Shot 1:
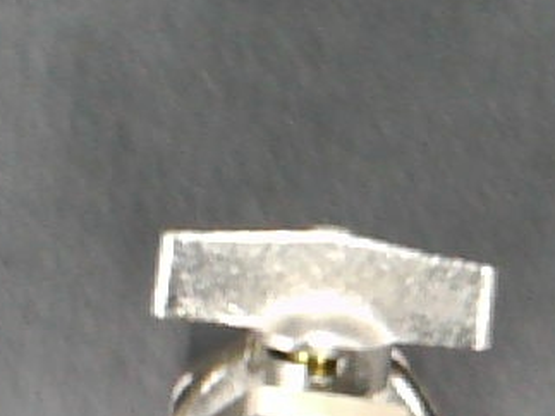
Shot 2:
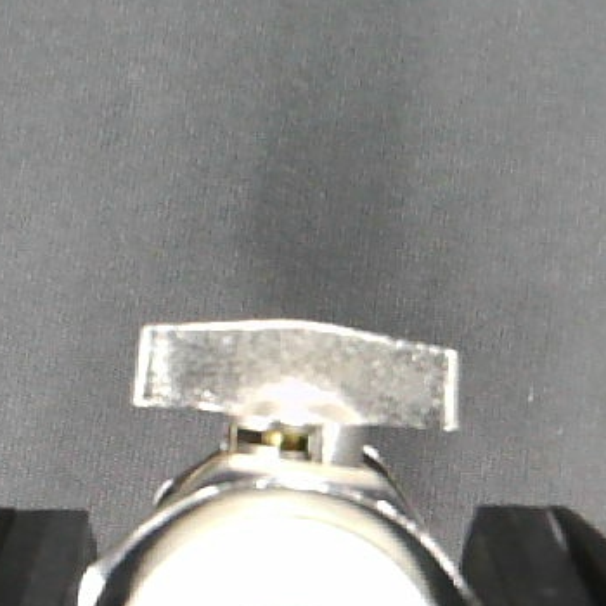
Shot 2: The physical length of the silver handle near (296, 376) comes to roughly 4 cm.
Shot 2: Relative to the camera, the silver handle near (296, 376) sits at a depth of 12 cm.
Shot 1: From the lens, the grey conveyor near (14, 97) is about 18 cm away.
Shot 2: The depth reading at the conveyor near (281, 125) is 34 cm.
